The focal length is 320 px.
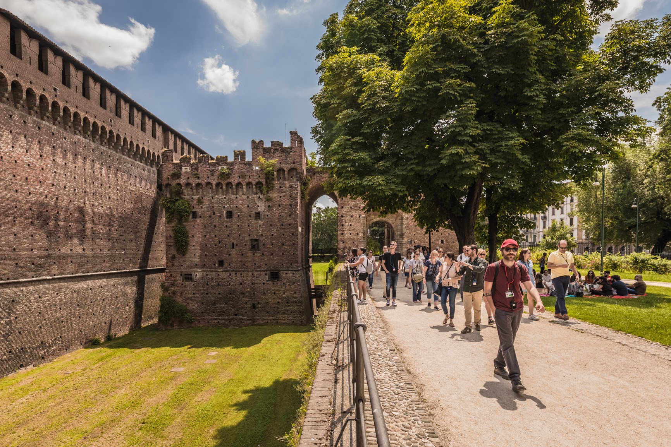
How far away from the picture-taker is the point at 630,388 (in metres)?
4.72

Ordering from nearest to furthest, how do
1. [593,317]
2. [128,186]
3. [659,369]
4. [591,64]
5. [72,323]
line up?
[659,369] → [593,317] → [591,64] → [72,323] → [128,186]

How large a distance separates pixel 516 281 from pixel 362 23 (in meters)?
15.7

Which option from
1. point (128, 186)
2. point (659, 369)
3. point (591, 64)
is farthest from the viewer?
point (128, 186)

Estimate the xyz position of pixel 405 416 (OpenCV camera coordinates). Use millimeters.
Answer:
(883, 2456, 4020)

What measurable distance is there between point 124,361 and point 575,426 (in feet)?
65.4

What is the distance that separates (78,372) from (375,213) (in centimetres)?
2460

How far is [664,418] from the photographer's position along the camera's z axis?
156 inches

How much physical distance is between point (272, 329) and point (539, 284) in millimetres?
16381

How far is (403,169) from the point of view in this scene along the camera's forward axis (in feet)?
43.3

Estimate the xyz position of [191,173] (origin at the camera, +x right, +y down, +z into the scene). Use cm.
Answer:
(-1139, -397, 2511)

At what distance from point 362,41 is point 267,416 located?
17.3 meters

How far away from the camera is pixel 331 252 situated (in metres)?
44.4

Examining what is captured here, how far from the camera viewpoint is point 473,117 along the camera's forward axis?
1196cm

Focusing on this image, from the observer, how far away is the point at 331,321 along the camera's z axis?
28.1 ft

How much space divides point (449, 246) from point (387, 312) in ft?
68.6

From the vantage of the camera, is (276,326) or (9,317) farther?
(276,326)

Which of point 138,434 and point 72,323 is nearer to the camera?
point 138,434

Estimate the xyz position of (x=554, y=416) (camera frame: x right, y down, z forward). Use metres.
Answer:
(2.80, 2.47, 4.04)

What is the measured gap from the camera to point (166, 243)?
80.2 feet

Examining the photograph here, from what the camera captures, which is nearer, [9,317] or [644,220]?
[9,317]

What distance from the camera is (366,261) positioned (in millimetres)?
10883

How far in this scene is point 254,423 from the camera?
10.3 m
